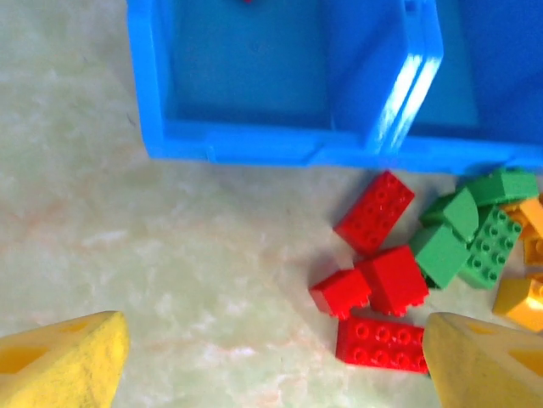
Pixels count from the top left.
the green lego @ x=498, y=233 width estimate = 1in
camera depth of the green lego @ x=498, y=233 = 11in
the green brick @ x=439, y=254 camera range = 10in
